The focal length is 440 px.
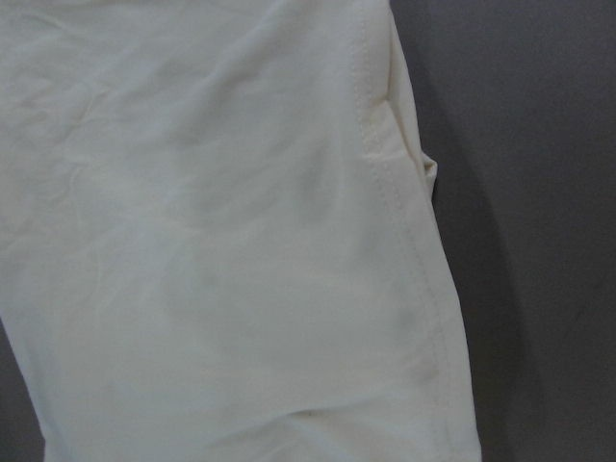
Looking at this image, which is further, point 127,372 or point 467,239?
point 127,372

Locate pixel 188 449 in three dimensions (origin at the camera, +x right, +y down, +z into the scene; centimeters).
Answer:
(-6.9, 12.4, 25.2)

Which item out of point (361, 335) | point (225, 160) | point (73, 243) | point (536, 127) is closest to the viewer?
point (536, 127)

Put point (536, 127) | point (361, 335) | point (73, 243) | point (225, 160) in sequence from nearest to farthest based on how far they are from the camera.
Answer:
point (536, 127), point (361, 335), point (225, 160), point (73, 243)

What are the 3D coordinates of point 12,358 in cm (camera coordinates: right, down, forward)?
(-20.7, 9.0, 30.9)

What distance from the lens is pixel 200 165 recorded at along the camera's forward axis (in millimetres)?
247

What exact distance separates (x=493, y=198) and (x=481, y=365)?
0.253 ft

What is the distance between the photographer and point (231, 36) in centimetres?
23.9

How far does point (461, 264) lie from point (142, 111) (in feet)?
0.64

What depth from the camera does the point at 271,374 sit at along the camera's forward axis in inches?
9.10

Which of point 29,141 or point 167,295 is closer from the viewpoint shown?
point 167,295

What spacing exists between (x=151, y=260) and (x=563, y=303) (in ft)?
0.69

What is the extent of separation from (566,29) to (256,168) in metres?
0.15

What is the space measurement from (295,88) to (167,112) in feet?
0.26

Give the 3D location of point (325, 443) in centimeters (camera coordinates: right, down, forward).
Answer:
(0.8, 10.8, 22.5)

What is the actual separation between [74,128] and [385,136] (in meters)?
0.19

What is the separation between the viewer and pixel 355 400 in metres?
0.22

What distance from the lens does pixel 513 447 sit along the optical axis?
202mm

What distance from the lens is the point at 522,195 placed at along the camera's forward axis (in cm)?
19.8

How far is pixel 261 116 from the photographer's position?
9.25 inches

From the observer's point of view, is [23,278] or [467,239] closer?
[467,239]

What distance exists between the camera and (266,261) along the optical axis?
232mm

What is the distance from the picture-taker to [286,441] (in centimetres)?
23.2
